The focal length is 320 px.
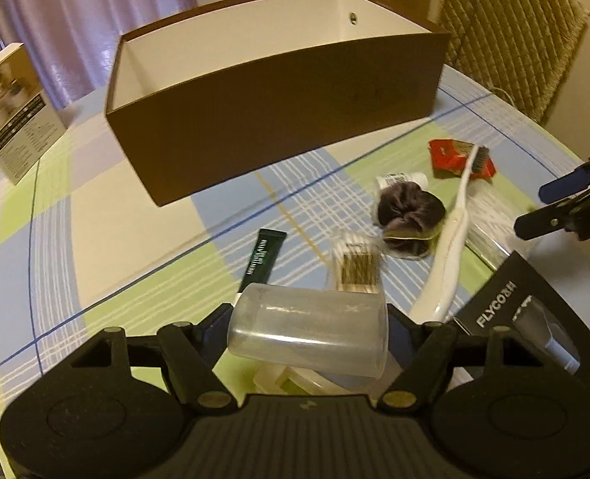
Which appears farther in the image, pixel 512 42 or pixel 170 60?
pixel 512 42

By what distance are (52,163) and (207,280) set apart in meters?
0.352

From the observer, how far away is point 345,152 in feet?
1.071

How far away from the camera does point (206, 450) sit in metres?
0.046

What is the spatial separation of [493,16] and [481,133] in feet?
2.038

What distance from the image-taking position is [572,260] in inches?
9.33

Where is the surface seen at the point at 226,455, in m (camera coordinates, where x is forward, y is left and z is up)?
(0.046, 0.013, -0.038)

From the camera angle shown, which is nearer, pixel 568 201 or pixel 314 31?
pixel 568 201

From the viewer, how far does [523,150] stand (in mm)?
325

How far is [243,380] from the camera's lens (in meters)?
0.208

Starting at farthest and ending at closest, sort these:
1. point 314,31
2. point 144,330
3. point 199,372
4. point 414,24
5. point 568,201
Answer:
point 314,31
point 414,24
point 144,330
point 568,201
point 199,372

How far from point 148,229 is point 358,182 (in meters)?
0.216

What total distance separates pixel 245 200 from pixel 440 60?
0.814 feet

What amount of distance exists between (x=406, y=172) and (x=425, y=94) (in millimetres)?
93

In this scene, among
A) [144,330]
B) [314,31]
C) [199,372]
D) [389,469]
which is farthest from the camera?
[314,31]

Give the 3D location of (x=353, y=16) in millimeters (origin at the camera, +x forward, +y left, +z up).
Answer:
(383, -84, 335)

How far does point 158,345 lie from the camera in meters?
0.088

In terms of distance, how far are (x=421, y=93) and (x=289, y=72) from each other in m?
0.160

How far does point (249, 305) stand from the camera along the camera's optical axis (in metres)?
0.135

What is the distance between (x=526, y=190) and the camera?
29.1cm

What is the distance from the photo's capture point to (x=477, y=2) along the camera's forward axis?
599 mm

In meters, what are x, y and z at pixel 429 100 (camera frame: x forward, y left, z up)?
(0.310, -0.150, 0.158)

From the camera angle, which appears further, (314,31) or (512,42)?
(512,42)
